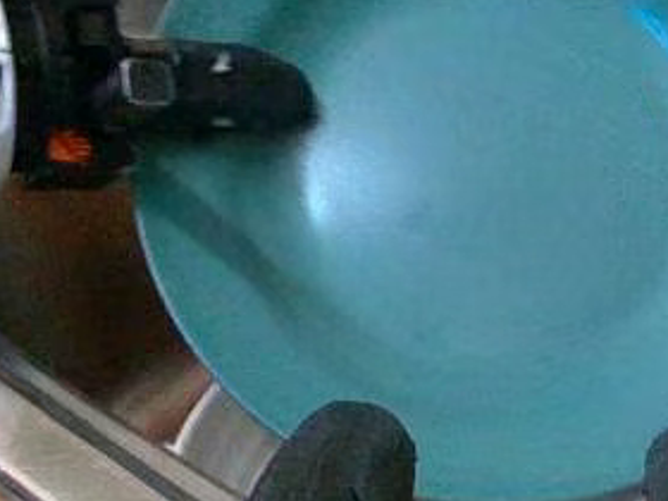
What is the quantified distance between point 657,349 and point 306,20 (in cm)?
16.5

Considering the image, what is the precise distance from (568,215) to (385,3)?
0.332 feet

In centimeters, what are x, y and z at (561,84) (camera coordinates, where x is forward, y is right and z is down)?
(33.3, 8.0, -5.7)

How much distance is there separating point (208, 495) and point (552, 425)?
12.0cm

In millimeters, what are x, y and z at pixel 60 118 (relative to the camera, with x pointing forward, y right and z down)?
(296, -78, -38)

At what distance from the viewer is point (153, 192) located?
31.6 centimetres

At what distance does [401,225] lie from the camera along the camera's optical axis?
0.324 meters

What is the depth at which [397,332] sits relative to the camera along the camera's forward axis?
313 mm

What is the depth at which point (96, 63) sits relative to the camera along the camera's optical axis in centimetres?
30.2

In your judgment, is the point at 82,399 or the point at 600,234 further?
the point at 600,234

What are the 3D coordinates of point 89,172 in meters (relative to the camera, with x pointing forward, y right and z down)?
(0.307, -0.073, -0.023)

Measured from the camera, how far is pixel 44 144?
29.8 cm

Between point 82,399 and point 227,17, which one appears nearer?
point 82,399

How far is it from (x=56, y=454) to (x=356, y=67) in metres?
0.175

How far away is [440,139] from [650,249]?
81mm

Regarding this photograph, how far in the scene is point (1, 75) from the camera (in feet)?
0.941

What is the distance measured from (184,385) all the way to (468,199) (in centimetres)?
18.1

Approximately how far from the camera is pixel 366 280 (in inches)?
12.62

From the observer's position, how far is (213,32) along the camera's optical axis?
13.20 inches

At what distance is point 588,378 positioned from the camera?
298mm
